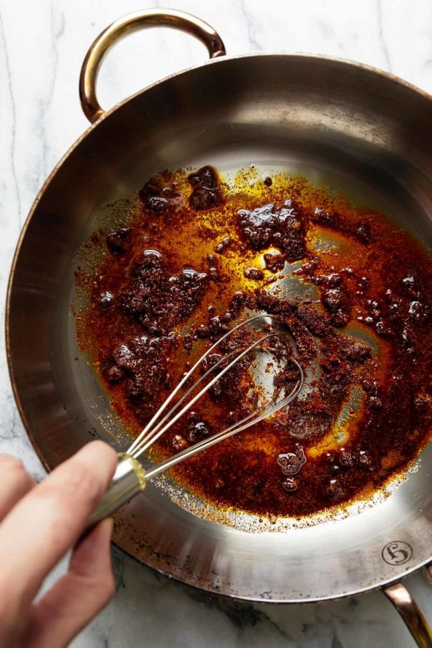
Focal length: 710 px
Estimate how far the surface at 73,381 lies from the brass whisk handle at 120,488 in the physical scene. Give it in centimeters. Straight line: 13.3cm.
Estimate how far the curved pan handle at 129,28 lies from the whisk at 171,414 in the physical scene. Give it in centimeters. Straight line: 20.1cm.
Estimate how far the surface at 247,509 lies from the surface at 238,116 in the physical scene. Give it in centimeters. Straight line: 22.4cm.
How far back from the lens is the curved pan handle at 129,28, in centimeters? Around 34.6cm.
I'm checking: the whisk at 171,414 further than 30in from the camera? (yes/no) No.
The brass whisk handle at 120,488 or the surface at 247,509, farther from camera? The surface at 247,509, it's more distant.
